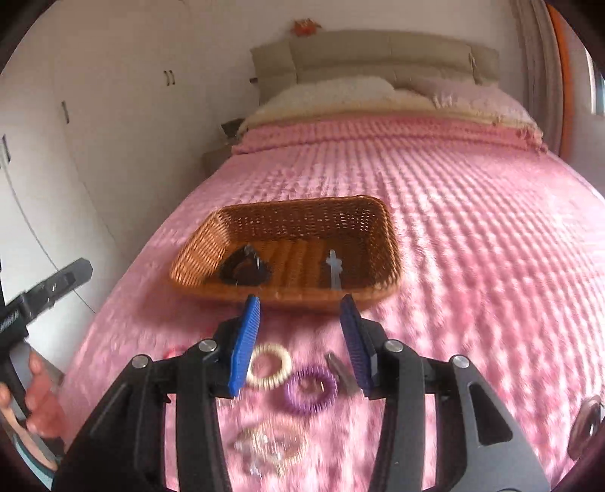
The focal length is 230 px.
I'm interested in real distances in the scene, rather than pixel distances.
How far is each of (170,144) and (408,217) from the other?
59.85 inches

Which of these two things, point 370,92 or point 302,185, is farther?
point 370,92

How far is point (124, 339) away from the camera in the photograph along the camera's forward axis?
0.27 m

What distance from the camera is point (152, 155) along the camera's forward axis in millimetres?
1132

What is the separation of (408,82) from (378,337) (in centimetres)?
162.1

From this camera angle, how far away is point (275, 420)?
17.9 centimetres

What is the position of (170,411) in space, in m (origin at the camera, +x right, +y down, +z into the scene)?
(-0.151, 0.190, 0.186)

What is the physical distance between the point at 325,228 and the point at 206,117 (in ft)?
5.96

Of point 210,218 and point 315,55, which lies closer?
point 210,218

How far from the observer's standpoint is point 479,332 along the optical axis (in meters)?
0.20

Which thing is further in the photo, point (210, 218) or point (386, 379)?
point (210, 218)

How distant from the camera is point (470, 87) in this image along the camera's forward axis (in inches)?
31.78

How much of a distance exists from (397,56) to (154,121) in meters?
1.64

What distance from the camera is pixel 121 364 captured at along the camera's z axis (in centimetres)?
23.5

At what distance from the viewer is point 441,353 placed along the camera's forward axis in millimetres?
195

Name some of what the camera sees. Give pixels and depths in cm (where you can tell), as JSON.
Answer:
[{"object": "wicker basket", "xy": [197, 249], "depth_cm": 33.3}, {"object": "pink bedspread", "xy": [472, 226], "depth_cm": 32.8}, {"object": "cream hair tie", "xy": [268, 365]}, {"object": "pale clear hair clip", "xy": [333, 270]}, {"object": "purple coil tie", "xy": [310, 390]}, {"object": "black watch", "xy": [246, 267], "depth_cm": 29.3}]

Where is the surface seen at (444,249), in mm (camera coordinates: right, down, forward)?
(214, 5, 304)

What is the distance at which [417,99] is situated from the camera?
2.785 feet
